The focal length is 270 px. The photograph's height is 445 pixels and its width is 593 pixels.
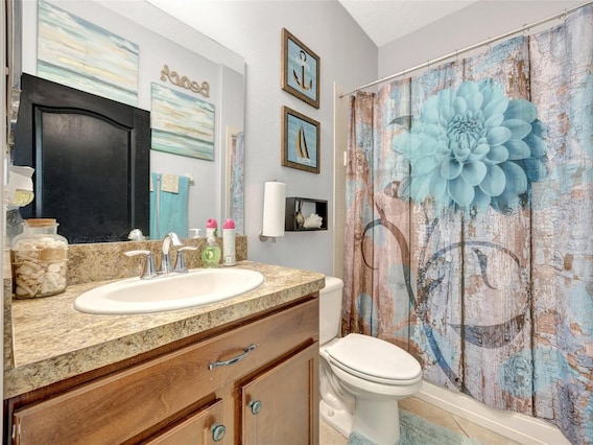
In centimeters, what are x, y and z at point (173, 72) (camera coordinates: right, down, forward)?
(-47, -58, 107)

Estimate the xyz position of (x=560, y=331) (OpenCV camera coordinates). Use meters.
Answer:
(1.15, 0.48, 1.11)

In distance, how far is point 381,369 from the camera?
1147 mm

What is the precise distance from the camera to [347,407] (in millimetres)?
1408

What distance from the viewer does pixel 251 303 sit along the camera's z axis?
688 millimetres

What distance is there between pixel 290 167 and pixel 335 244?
67cm

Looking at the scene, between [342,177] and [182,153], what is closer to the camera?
[182,153]

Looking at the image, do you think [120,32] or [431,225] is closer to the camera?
[120,32]

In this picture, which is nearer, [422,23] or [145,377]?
[145,377]

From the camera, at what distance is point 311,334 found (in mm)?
911

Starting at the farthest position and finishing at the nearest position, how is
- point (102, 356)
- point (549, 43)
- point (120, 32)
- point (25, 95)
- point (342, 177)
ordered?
point (342, 177) → point (549, 43) → point (120, 32) → point (25, 95) → point (102, 356)

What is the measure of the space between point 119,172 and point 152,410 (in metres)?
0.75

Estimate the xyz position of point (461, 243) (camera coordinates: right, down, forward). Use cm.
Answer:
(88, 11, 136)

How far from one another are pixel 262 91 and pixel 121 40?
623 millimetres

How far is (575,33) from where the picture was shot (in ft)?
3.45

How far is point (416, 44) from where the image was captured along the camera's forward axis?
6.58 feet

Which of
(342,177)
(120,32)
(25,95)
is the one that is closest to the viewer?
(25,95)

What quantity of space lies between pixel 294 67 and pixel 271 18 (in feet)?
0.83

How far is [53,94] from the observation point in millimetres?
817

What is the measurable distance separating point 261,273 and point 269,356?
1.09 ft

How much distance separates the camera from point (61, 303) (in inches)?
26.5

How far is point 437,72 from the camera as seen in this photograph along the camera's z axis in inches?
56.8

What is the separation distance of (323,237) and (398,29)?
67.2 inches
